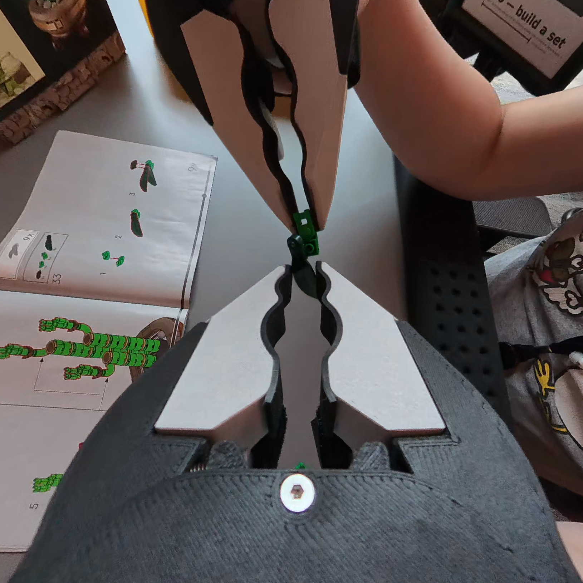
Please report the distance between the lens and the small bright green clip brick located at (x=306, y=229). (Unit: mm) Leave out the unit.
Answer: 139
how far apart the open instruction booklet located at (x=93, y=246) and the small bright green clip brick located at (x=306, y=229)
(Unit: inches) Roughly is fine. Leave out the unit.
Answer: 10
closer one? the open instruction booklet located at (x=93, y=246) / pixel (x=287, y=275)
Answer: pixel (x=287, y=275)
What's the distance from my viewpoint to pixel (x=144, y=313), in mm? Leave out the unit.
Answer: 285
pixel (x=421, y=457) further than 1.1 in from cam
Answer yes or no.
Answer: yes
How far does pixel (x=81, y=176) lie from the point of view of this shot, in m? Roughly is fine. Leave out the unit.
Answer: 0.33
